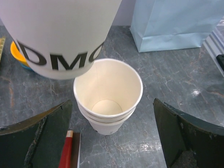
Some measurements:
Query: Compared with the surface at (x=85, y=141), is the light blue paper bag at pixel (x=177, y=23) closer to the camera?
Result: Nope
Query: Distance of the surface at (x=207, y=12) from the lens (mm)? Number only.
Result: 337
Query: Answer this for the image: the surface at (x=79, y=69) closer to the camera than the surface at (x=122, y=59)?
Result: Yep
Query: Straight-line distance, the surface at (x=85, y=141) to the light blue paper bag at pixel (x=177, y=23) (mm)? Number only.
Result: 352
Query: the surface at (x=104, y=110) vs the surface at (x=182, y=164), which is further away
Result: surface at (x=104, y=110)
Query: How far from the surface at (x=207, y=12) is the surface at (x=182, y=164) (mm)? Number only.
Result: 383
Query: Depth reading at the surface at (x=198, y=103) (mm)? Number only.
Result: 337
